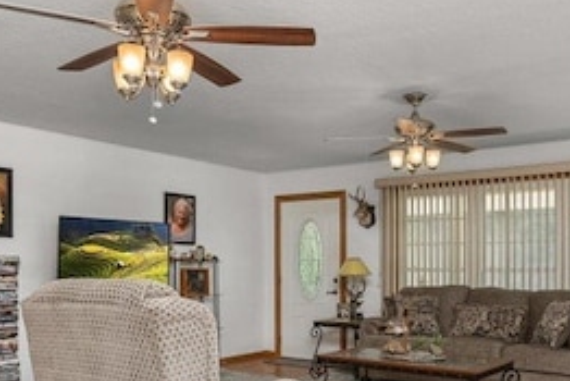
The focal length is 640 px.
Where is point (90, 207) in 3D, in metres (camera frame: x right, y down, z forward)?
(-1.92, 0.20, 6.51)

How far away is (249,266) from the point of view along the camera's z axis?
8.31 metres

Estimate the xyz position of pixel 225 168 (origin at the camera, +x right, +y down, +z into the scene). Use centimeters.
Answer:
(-72, -24, 811)

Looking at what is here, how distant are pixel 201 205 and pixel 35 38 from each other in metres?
4.20

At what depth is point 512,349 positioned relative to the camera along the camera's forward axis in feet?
17.3

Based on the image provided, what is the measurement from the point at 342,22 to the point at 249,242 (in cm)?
529

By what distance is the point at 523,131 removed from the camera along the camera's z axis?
5905mm

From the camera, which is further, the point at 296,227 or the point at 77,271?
the point at 296,227

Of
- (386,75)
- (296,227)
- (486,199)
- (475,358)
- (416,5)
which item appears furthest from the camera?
(296,227)

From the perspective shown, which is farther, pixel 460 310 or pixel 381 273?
pixel 381 273

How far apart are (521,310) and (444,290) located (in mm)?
894

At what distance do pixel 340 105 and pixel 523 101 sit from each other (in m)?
1.38

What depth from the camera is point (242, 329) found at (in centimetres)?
807

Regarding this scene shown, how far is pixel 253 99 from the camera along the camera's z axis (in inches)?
191

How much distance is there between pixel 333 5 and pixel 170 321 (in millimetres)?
1689

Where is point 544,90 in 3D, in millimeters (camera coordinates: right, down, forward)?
(1847, -693, 4557)

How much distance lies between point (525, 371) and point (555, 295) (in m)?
1.01

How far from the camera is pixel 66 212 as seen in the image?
248 inches

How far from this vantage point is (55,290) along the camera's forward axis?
2720 mm

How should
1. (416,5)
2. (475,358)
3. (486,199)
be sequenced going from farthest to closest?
(486,199)
(475,358)
(416,5)

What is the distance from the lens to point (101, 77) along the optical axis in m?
4.40

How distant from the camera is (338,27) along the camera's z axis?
3.40 meters

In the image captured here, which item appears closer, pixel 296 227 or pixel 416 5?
pixel 416 5
